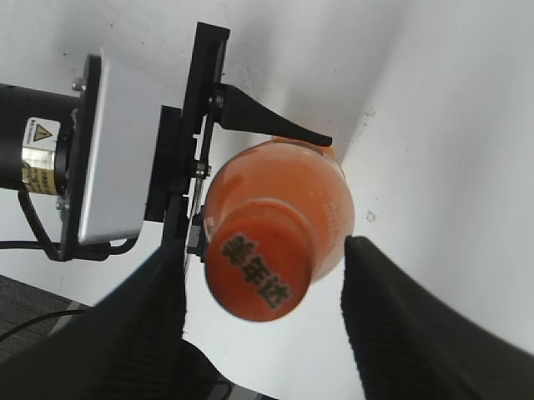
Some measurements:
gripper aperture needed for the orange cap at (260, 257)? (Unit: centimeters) about 2.9 cm
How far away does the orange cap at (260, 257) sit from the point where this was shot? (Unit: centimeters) about 11.0 cm
